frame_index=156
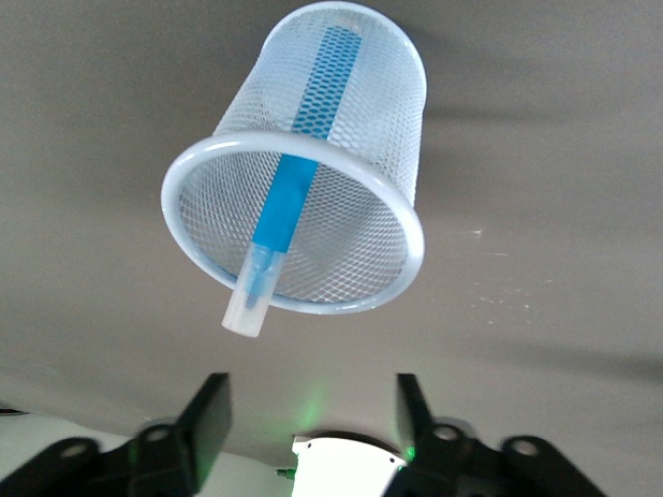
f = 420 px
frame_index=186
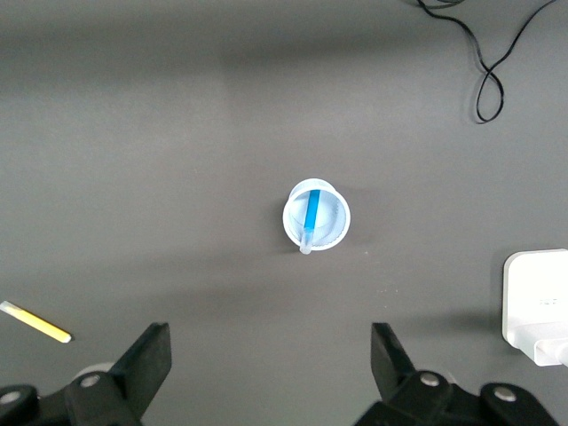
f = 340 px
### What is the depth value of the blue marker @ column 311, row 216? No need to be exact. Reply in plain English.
Estimated at 20 inches.

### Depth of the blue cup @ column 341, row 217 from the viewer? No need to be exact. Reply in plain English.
About 20 inches.

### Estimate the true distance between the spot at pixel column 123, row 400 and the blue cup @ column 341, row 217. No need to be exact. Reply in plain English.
Best guess: 17 inches.

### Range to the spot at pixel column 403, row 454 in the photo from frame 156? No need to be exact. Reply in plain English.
About 24 inches.

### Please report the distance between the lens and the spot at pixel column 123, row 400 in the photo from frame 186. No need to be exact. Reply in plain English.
The depth is 4 inches.

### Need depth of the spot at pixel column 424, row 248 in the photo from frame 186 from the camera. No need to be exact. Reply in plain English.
Around 22 inches.

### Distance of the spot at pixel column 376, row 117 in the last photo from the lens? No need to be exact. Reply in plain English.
It's about 21 inches away.

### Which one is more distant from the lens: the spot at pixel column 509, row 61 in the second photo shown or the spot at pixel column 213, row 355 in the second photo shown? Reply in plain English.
Farther: the spot at pixel column 213, row 355 in the second photo shown

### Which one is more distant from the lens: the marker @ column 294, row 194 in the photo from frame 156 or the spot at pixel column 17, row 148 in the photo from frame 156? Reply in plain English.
The spot at pixel column 17, row 148 in the photo from frame 156 is the more distant one.

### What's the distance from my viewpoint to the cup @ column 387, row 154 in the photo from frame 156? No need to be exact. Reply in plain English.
About 5 inches.

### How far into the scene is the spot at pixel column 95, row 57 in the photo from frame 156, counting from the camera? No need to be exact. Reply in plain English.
About 8 inches.

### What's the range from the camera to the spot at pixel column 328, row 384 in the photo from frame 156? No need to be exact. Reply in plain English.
Around 19 inches.

